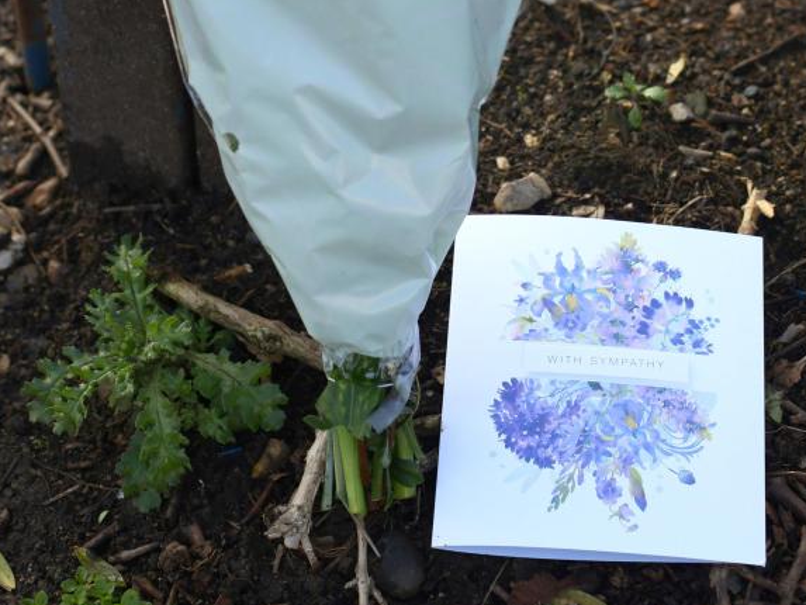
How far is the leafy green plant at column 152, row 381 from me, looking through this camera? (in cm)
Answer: 110.9cm
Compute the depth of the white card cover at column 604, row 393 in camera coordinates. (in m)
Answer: 1.130m
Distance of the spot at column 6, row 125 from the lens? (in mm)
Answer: 1316mm
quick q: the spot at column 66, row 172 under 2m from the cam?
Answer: Yes
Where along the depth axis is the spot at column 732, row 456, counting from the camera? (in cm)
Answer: 111.4cm
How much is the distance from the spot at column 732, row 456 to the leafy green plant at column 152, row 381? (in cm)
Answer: 27.8cm
